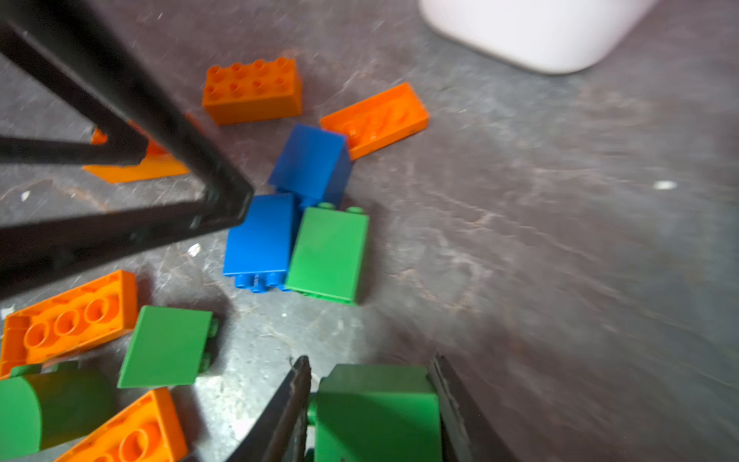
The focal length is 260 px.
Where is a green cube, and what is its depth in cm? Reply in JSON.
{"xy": [324, 272], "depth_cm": 11.9}
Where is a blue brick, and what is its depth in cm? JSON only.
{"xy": [311, 172], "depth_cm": 13.8}
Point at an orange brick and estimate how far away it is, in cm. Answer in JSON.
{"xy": [250, 92], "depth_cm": 17.6}
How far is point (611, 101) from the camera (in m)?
0.175
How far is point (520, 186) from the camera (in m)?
0.160
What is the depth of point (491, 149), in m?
0.170
